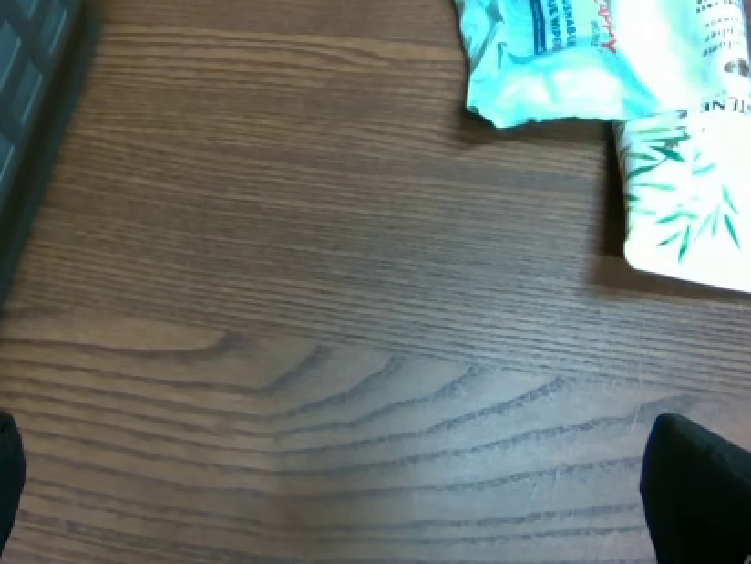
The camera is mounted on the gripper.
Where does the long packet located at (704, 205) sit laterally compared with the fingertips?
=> 14.5 cm to the right
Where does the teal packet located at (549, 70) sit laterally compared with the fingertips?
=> 9.6 cm to the right
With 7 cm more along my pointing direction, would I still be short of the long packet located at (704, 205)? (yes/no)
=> yes
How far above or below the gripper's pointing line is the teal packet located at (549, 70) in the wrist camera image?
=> 2.5 cm up
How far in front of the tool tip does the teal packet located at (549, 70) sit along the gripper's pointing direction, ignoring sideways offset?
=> 18.7 cm
